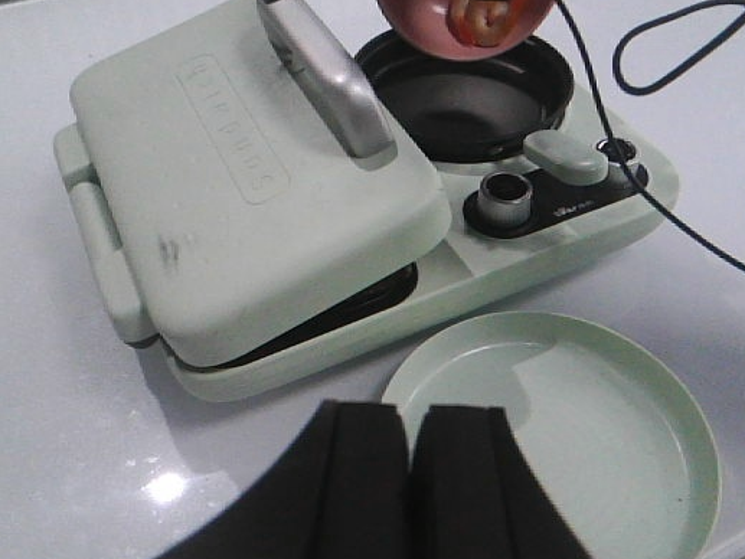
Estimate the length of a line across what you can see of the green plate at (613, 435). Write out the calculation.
Physical span ~ 17.7 cm
Opposite edges: (444, 332), (709, 531)
Apparent span = sqrt((709 - 444)**2 + (531 - 332)**2) = 331 px
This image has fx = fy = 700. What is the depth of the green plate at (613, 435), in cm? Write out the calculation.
Depth = focal length * physical span / apparent span = 700 * 17.7 / 331 = 37.4 cm
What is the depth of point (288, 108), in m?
0.41
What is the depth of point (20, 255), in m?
0.50
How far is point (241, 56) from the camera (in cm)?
44.4
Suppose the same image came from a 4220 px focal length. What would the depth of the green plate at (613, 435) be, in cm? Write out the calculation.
Depth = focal length * physical span / apparent span = 4220 * 17.7 / 331 = 225.7 cm
